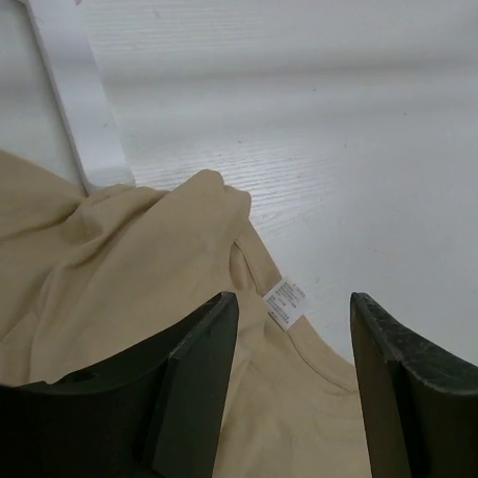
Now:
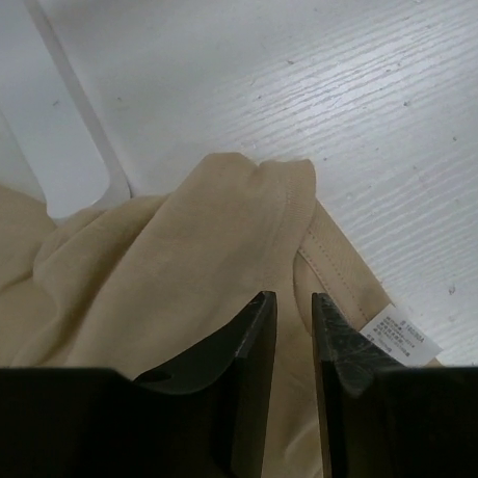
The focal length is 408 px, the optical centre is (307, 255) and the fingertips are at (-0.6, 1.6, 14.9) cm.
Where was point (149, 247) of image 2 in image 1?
[156, 216]
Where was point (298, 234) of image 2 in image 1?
[236, 232]
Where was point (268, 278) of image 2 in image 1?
[220, 249]
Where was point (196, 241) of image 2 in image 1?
[184, 220]
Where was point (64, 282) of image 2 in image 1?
[109, 218]
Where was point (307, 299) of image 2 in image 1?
[237, 271]
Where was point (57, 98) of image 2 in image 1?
[107, 122]
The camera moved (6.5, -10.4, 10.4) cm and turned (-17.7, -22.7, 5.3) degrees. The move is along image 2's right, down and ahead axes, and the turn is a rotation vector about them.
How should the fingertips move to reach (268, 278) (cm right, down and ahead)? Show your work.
In image 1: (220, 249)
Lens distortion: small
Without the rotation = (220, 249) rotated by (17.7, 22.7, -5.3) degrees = (378, 118)
Shift in y = 118 − 278 = -160 px
Pixels from centre = 118 − 255 = -137 px
Depth = (focal length × move down − pixels from centre × move ahead) / shift = (408 × (-10.4) − (-137) × 10.4) / (-160) = (-4243.2 − (-1424.8)) / (-160) = -2818.4 / (-160) = 17.6 cm
Right of the camera = (x − centre x) × depth / focal length = (268 − 307) × 17.6 / 408 = -1.7 cm
Down from the camera = (y − centre y) × depth / focal length = (278 − 255) × 17.6 / 408 = 1.0 cm
From the fingertips = (right, down, depth) − fingertips = (-1.7, 1.0, 17.6) − (-0.6, 1.6, 14.9) = (-1.1, -0.6, 2.7) cm
If I closed now, would that point be between the fingertips? no
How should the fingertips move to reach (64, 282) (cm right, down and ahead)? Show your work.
In image 1: (109, 218)
Lens distortion: small
Without the rotation = (109, 218) rotated by (17.7, 22.7, -5.3) degrees = (270, 104)
Shift in x = 270 − 64 = 206 px
Pixels from centre = 270 − 307 = -37 px
Depth = (focal length × move right − pixels from centre × move ahead) / shift = (408 × 6.5 − (-37) × 10.4) / 206 = (2652 − (-384.8)) / 206 = 3036.8 / 206 = 14.7 cm
Right of the camera = (x − centre x) × depth / focal length = (64 − 307) × 14.7 / 408 = -8.8 cm
Down from the camera = (y − centre y) × depth / focal length = (282 − 255) × 14.7 / 408 = 1.0 cm
From the fingertips = (right, down, depth) − fingertips = (-8.8, 1.0, 14.7) − (-0.6, 1.6, 14.9) = (-8.2, -0.6, -0.2) cm
If I closed now, would that point be between the fingertips? no
